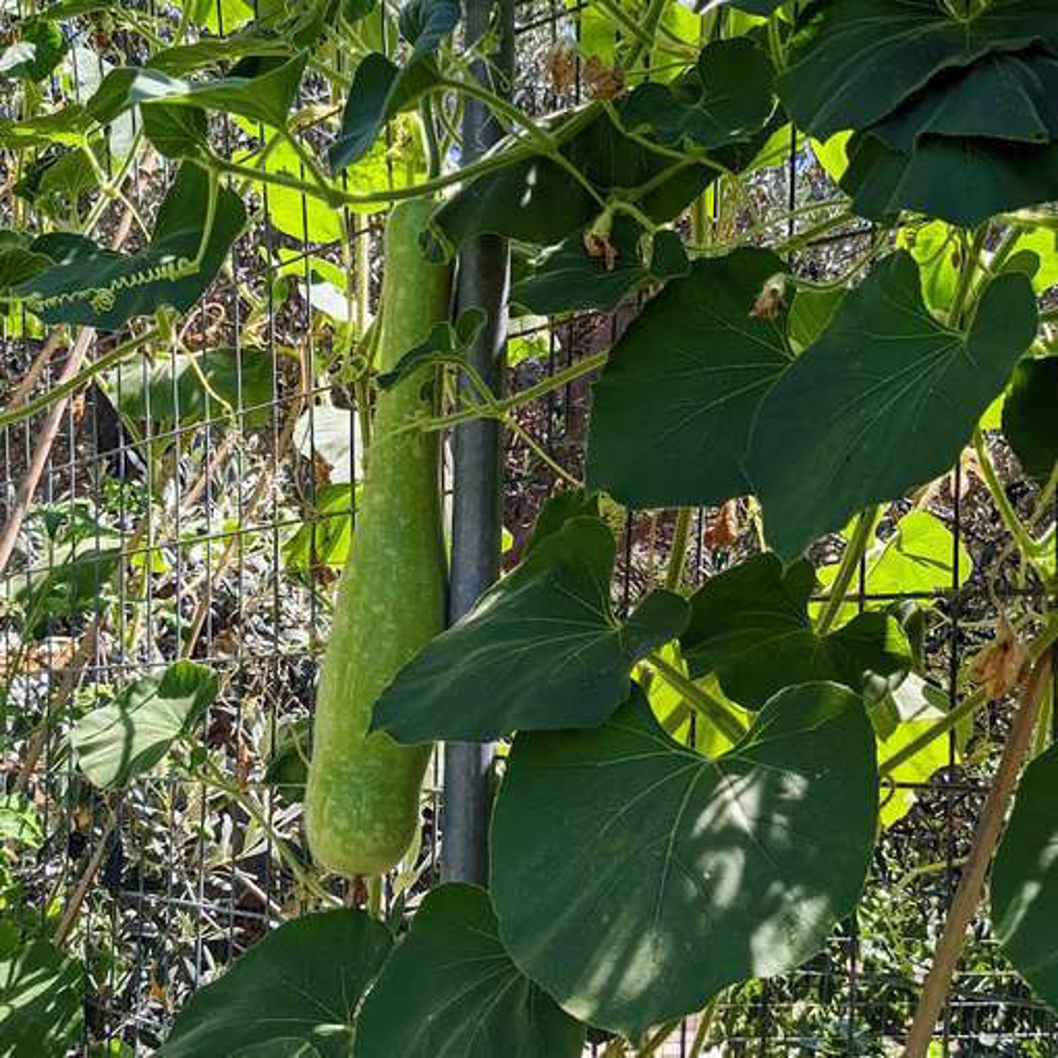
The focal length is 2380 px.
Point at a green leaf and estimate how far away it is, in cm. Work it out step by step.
Location: (679, 855)
Edge pixels: (500, 926), (874, 781)
Size in pixels = √((874 − 500)² + (926 − 781)²) = 401 px
Real size ≈ 23.3 cm
Distance from the camera = focal length × real size / size in pixels = 2380 × 23.3 / 401 = 138.3 cm
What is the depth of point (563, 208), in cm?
171.8
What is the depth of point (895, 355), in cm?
134.4
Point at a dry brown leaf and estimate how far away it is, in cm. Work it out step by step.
Location: (1000, 662)
Edge pixels: (990, 698), (1011, 625)
Size in pixels = √((1011 − 990)² + (698 − 625)²) = 76 px
Real size ≈ 4.6 cm
Distance from the camera = focal length × real size / size in pixels = 2380 × 4.6 / 76 = 144.1 cm
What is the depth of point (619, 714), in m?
1.476
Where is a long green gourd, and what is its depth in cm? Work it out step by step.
Location: (386, 586)
Edge pixels: (355, 872), (424, 200)
Size in pixels = √((424 − 355)² + (872 − 200)²) = 676 px
Real size ≈ 50.6 cm
Distance from the camera = focal length × real size / size in pixels = 2380 × 50.6 / 676 = 178.1 cm
